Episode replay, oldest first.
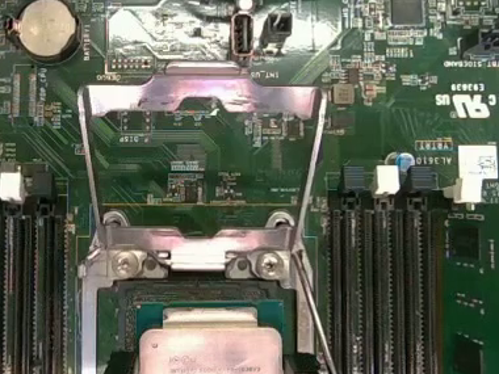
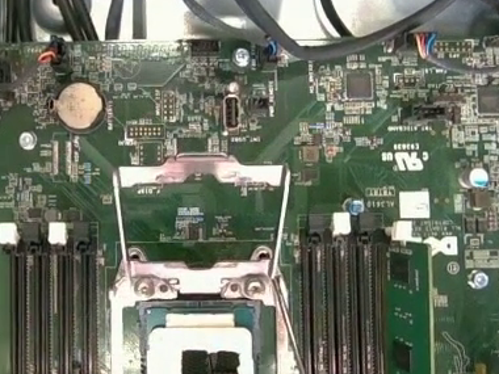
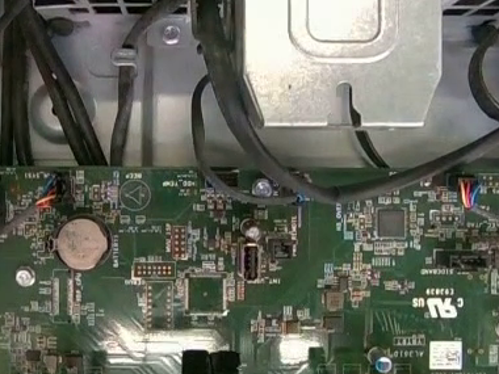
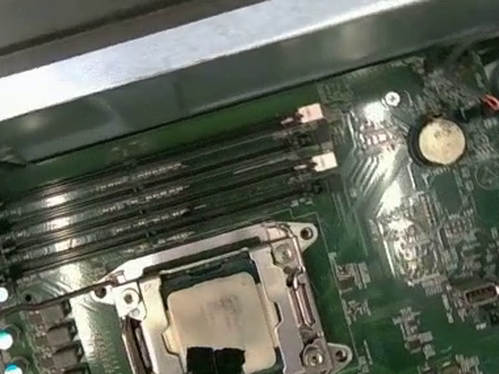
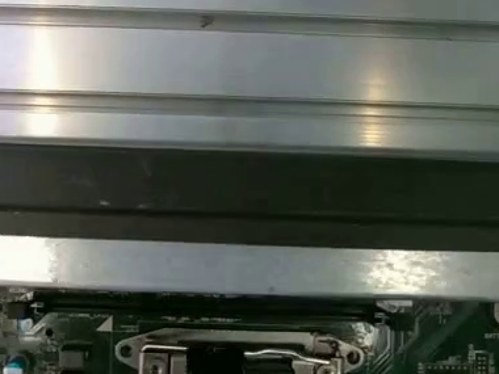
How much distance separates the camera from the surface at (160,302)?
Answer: 0.213 m.
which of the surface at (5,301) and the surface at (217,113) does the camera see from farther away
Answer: The surface at (217,113).
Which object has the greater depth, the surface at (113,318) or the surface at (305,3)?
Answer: The surface at (305,3).
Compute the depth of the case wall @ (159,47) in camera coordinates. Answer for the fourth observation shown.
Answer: 0.080 m.
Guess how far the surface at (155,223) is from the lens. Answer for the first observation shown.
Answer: 0.172 m.
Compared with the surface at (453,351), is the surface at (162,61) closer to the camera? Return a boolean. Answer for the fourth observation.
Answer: True
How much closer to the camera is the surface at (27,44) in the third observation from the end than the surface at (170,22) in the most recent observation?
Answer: 0.037 m.
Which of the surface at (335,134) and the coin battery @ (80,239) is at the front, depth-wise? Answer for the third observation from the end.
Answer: The coin battery @ (80,239).
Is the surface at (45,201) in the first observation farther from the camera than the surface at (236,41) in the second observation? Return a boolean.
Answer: False
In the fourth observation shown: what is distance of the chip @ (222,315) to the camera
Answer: 0.223 m.
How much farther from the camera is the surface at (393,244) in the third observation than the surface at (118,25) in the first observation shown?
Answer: 0.044 m.
